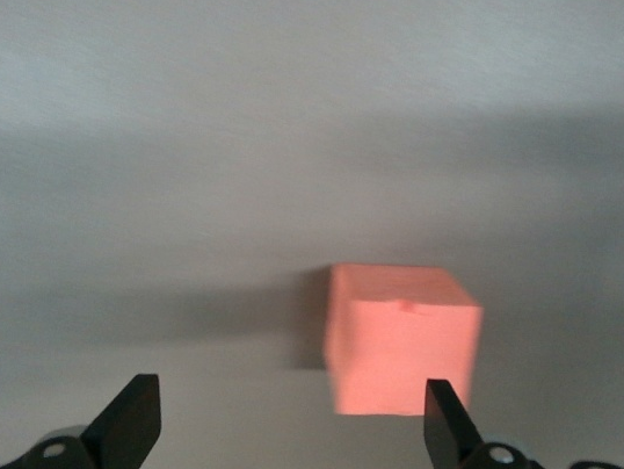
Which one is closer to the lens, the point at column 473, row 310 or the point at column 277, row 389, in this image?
point at column 473, row 310

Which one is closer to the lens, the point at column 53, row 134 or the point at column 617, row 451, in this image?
point at column 53, row 134

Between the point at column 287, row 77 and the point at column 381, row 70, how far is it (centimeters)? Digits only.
5

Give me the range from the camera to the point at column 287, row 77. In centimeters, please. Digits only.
23

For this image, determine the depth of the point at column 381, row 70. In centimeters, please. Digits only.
23

